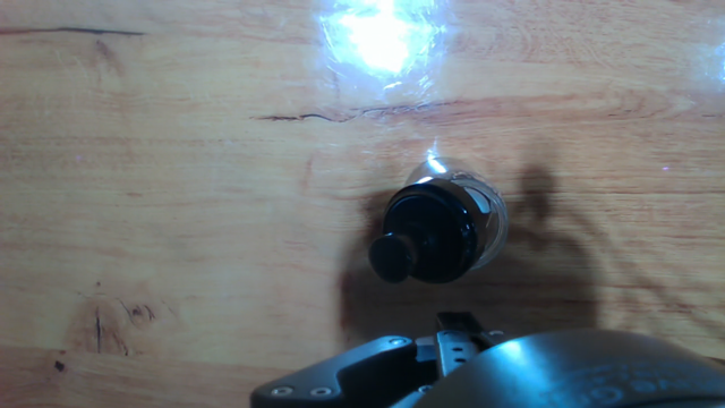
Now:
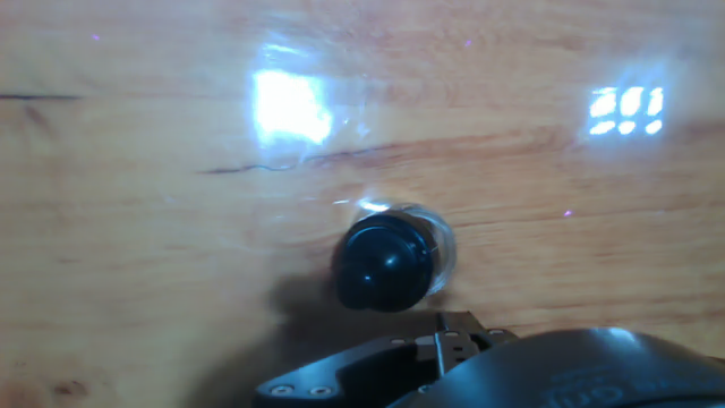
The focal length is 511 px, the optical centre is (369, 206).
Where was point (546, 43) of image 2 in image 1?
out of view
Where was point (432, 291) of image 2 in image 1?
[479, 265]
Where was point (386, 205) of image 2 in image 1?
[443, 167]
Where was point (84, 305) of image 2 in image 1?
[148, 236]
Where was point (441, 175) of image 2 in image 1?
[507, 136]
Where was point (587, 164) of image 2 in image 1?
[679, 136]
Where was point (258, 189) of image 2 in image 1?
[314, 139]
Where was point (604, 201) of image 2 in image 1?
[693, 178]
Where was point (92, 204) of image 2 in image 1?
[156, 142]
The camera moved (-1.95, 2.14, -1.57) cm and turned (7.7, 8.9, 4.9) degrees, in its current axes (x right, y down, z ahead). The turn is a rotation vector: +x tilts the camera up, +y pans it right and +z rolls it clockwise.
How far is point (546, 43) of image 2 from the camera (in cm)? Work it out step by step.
Same point in image 1: out of view, so can't triangulate
Estimated depth ≈ 44.8 cm
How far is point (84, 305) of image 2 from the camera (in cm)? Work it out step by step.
Same point in image 1: (148, 236)
Lens distortion: small
Corrected for the turn = (148, 236) rotated by (-7.7, -8.9, -4.9) degrees = (47, 336)
Disparity in x = 47 - 84 = -37 px
Pixels from centre = 47 - 369 = -322 px
Depth = (focal length * move right - pixels from centre * move ahead) / disparity = (511 * (-1.95) - (-322) * (-1.57)) / (-37) = (-996.45 - 505.54) / (-37) = -1501.99 / (-37) = 40.6 cm
